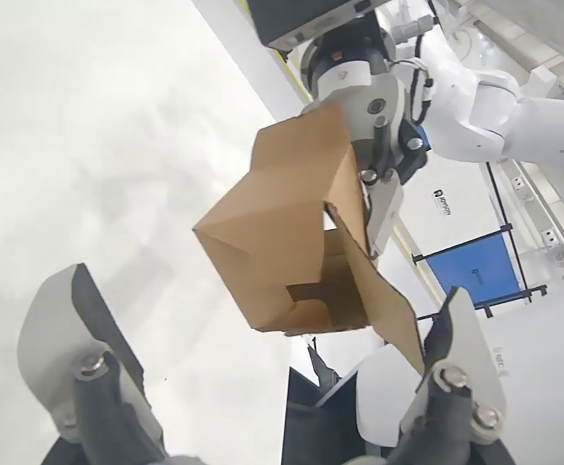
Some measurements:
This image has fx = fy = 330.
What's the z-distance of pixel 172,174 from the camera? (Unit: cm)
Pixel 172,174 has a depth from the camera of 38.0cm.
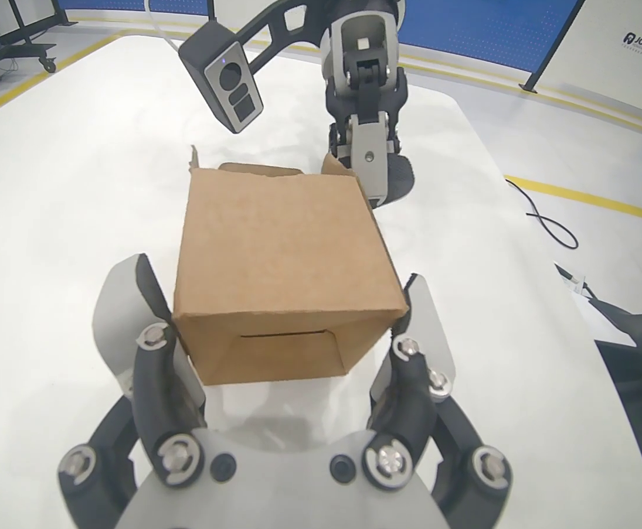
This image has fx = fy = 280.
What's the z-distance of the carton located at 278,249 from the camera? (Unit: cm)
The carton located at 278,249 has a depth from the camera of 10.7cm.
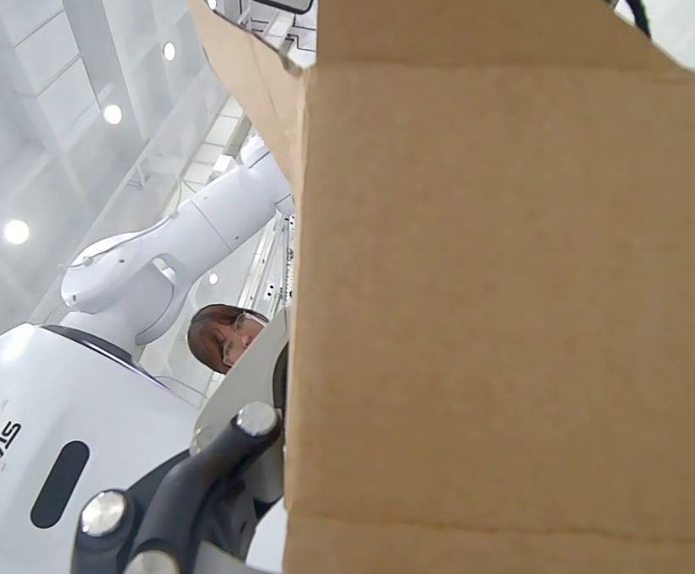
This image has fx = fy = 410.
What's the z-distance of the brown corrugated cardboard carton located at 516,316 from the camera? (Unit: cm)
The brown corrugated cardboard carton located at 516,316 has a depth from the camera of 5.9cm.
